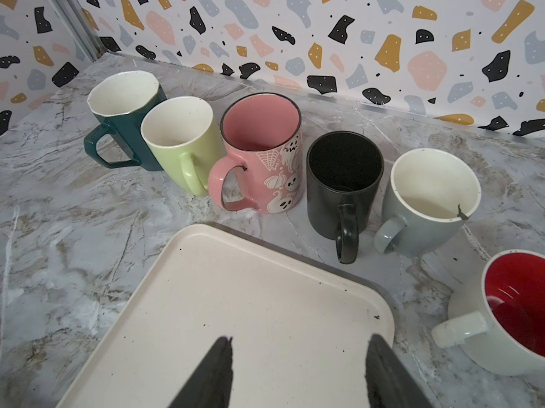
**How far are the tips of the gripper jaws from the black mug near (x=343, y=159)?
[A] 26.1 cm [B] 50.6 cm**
A

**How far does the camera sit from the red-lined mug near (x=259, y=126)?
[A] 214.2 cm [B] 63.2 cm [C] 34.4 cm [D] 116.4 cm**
C

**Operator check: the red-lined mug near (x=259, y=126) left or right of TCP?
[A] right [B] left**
B

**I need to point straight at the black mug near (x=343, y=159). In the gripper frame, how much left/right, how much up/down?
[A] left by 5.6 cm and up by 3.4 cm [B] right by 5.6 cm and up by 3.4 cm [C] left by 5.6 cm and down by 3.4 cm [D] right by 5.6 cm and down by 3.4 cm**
D

